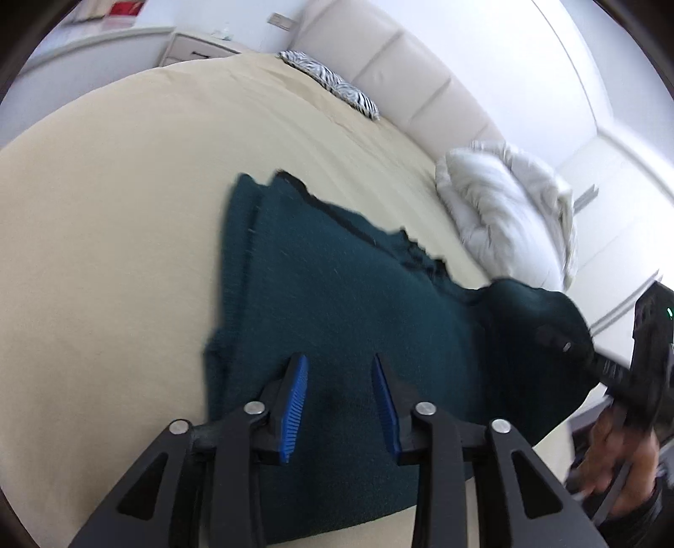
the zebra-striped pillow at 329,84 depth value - 37.5 in
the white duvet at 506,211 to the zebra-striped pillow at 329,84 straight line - 39.3 in
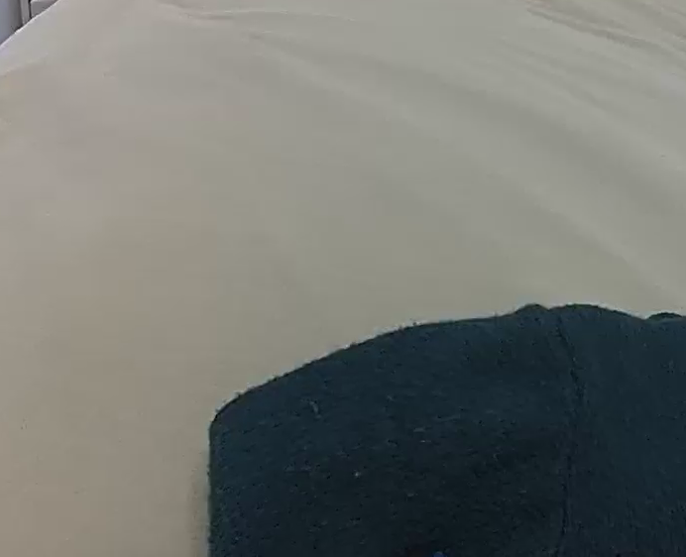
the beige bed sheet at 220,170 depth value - 9.4 in
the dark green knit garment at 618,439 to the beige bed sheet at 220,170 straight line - 7.0 in
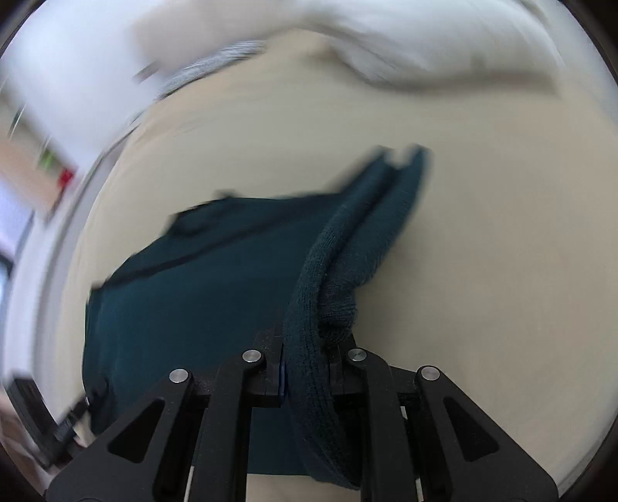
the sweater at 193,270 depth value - 7.6 in
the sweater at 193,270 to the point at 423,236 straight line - 7.3 in
